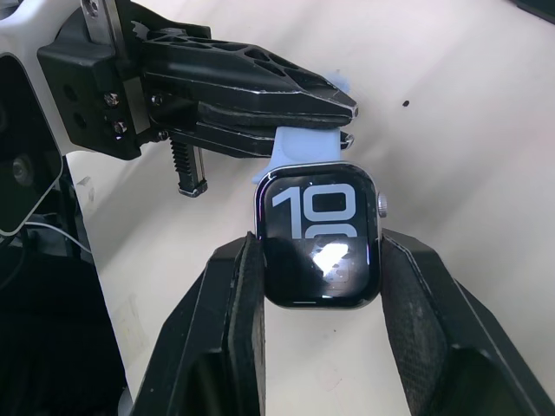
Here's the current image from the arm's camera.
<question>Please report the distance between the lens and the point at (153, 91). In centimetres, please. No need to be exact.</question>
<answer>About 12 cm</answer>
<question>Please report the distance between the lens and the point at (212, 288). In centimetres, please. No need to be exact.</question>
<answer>About 7 cm</answer>
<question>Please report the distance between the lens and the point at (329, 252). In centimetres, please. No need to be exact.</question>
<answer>About 9 cm</answer>
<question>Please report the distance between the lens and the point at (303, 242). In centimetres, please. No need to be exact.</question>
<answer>About 9 cm</answer>
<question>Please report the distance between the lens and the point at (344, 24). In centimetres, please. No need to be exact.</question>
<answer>About 20 cm</answer>
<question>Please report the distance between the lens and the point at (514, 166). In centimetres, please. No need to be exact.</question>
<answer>About 13 cm</answer>
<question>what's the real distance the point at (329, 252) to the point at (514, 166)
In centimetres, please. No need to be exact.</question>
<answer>About 10 cm</answer>
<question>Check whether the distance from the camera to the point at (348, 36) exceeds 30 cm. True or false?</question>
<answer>False</answer>
